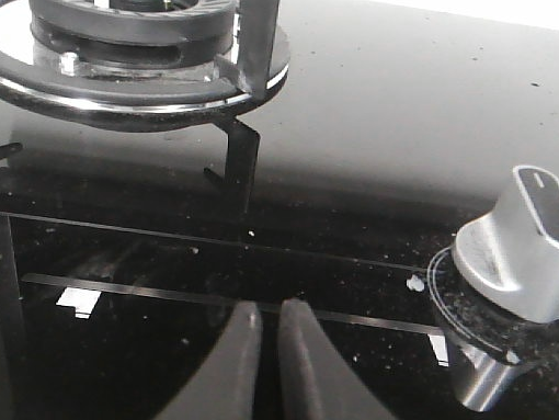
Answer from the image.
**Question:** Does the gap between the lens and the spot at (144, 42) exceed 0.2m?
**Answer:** Yes.

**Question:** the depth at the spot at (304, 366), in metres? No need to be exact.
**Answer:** Roughly 0.09m.

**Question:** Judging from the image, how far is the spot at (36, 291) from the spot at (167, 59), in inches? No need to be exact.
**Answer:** Roughly 6in in a straight line.

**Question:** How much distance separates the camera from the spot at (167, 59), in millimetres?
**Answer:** 275mm or so.

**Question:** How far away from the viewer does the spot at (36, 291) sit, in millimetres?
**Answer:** About 164mm from the camera.

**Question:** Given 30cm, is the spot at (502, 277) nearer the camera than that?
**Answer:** Yes.

